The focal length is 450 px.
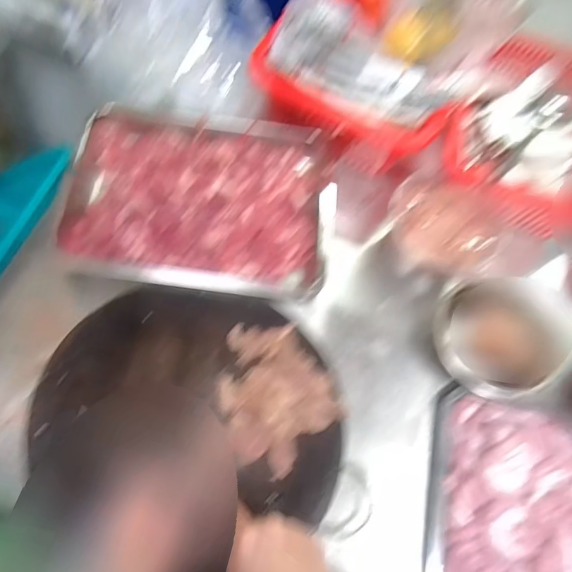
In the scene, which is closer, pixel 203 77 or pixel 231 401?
pixel 231 401

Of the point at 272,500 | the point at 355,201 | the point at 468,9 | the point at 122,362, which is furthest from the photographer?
the point at 355,201

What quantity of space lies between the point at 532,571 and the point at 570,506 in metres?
0.08

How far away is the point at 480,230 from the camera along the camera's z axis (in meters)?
0.59

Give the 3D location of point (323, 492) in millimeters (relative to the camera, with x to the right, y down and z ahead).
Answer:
(39, 218, 463)

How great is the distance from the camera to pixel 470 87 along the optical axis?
23.07 inches

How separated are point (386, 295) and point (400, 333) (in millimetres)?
54

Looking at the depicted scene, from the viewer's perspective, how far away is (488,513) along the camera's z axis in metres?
0.47

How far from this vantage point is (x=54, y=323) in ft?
1.84

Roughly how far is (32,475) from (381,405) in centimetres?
39.9

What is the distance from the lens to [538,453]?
500 millimetres

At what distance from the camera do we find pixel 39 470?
439 mm

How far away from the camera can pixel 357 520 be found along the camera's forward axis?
48.0 centimetres

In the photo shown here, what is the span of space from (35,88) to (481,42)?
27.96 inches

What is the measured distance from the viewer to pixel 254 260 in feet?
1.87

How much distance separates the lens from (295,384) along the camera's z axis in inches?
18.94

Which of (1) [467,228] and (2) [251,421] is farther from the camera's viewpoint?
(1) [467,228]

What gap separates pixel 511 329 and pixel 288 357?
0.33m

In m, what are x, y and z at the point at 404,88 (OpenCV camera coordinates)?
(0.153, -0.256, 0.610)

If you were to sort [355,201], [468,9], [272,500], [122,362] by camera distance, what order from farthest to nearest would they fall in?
[355,201]
[468,9]
[122,362]
[272,500]

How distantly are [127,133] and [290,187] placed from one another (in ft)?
0.80

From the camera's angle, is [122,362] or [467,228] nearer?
[122,362]

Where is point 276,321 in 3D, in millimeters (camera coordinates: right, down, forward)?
(-11, 42, 514)
